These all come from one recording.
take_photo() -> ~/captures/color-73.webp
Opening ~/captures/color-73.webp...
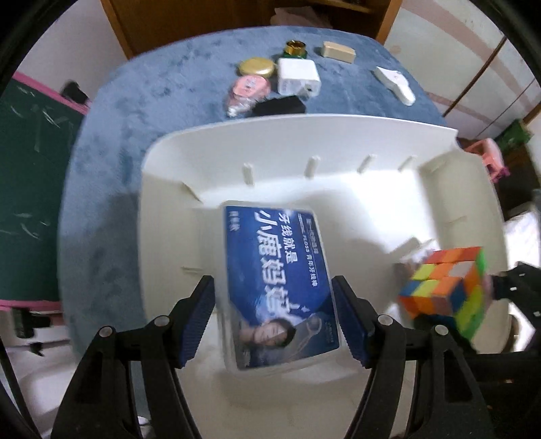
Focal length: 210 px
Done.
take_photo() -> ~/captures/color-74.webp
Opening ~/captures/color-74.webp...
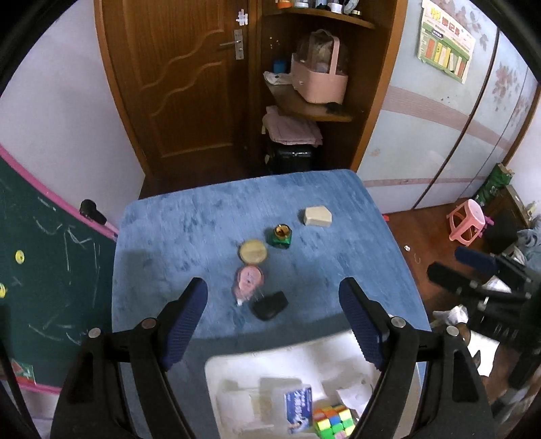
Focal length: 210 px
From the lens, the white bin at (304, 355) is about 11.9 inches away.
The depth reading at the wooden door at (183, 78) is 34.0 inches.
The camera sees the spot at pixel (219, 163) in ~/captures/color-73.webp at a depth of 6.1 inches.
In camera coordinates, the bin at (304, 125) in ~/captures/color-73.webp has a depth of 5.0 inches.
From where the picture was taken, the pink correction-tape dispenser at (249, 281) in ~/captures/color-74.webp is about 14.1 inches away.
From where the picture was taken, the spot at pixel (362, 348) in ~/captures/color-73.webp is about 2.6 inches away.
